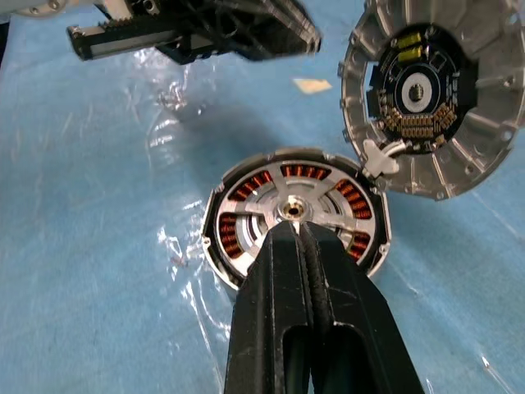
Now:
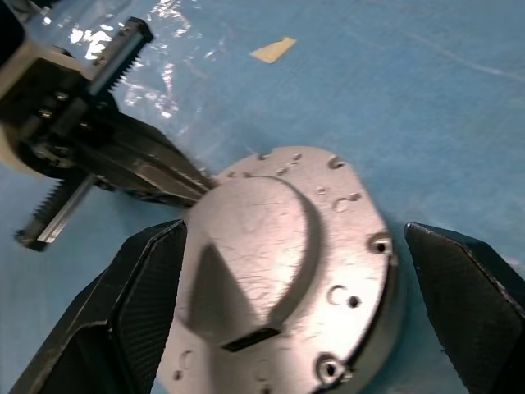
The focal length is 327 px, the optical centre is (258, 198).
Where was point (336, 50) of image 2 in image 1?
hidden
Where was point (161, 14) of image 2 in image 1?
hidden
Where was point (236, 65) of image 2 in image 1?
[279, 83]
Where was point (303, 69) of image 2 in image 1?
[330, 110]
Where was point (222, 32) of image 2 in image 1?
hidden
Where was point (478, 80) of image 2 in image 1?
hidden
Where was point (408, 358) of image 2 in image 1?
hidden
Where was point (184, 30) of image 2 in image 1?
hidden
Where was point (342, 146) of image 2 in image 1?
hidden
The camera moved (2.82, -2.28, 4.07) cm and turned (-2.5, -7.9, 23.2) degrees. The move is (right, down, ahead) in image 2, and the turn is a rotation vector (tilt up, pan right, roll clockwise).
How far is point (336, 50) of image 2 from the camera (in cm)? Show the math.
Match in image 1: hidden, so can't triangulate
Estimated depth: about 19.9 cm
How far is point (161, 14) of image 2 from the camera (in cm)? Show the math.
Match in image 1: hidden, so can't triangulate
Estimated depth: about 35.5 cm
